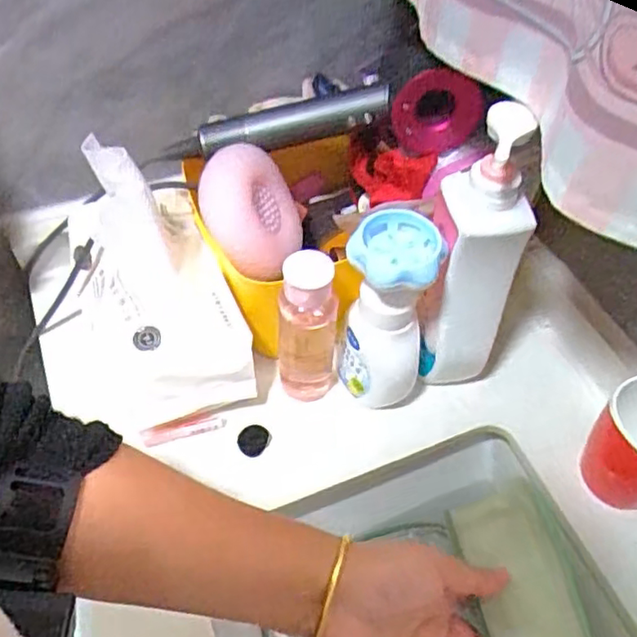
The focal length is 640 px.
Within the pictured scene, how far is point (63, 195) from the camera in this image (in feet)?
2.065

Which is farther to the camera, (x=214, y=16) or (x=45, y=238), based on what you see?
(x=45, y=238)

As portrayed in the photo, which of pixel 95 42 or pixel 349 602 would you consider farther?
pixel 95 42

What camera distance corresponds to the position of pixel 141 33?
0.567 metres

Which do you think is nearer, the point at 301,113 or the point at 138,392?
the point at 138,392

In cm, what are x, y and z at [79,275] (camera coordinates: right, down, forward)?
(-22.5, -4.0, 60.0)

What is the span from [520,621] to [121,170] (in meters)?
0.407

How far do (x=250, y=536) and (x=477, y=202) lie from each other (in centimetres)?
27.8

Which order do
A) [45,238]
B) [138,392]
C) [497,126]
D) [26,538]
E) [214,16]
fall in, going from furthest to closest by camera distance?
[45,238] > [214,16] > [138,392] > [497,126] > [26,538]

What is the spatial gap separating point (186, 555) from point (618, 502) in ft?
1.310

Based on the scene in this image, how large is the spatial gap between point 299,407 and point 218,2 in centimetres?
36.8

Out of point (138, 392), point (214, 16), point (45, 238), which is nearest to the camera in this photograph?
point (138, 392)

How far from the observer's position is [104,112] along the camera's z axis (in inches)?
23.25

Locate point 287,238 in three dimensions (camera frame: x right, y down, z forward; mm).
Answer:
(-28, -72, 576)

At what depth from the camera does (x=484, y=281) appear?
49.8cm

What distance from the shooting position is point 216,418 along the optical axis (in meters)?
0.566

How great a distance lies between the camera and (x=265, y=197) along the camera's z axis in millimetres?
559

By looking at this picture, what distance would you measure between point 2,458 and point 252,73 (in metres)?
0.489

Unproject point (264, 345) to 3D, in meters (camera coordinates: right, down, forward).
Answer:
(-0.051, 0.025, 0.593)

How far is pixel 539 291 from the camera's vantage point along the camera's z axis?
0.646 metres

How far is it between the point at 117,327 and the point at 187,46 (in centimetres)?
27.2

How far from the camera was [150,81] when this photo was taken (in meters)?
0.622

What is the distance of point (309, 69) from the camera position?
66.9cm
